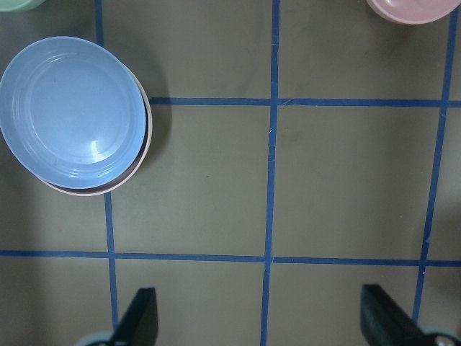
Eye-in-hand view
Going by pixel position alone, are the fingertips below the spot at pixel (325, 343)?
nope
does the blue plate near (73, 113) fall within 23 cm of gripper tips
nope
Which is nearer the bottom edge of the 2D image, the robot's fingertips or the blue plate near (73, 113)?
the robot's fingertips
